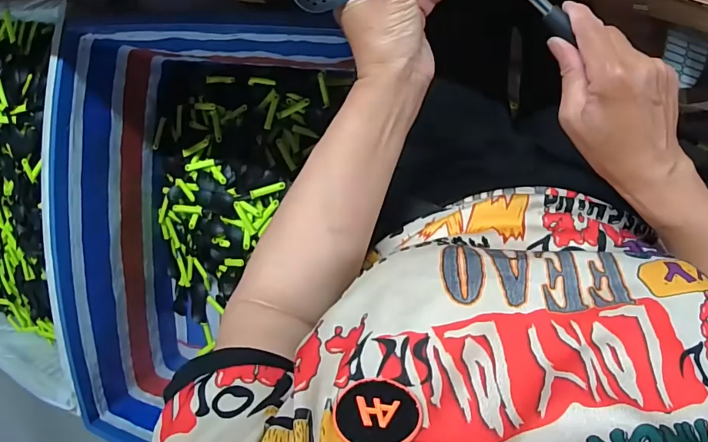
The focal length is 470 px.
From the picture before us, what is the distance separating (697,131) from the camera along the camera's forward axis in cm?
91.3

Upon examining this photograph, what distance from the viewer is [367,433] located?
19.6 cm

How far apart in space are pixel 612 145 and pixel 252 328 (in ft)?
0.89

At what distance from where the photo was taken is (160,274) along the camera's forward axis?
3.898ft

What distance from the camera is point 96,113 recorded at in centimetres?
88.1

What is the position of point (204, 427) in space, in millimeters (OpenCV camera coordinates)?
(-85, 108, 224)

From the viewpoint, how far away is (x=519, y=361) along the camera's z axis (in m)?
0.22

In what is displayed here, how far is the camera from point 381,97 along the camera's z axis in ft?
1.05

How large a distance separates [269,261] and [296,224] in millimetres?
36

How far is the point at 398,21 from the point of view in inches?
11.93

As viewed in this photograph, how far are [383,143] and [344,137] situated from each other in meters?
0.03

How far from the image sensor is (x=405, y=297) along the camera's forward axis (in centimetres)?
25.4

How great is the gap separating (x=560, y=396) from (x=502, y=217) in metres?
0.18

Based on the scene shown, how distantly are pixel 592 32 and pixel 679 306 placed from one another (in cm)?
18.1

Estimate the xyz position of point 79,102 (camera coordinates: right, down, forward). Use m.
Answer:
(-0.576, -0.200, 0.823)

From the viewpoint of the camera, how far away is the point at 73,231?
0.85m

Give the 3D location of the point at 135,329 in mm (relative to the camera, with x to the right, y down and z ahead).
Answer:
(-569, 285, 1097)
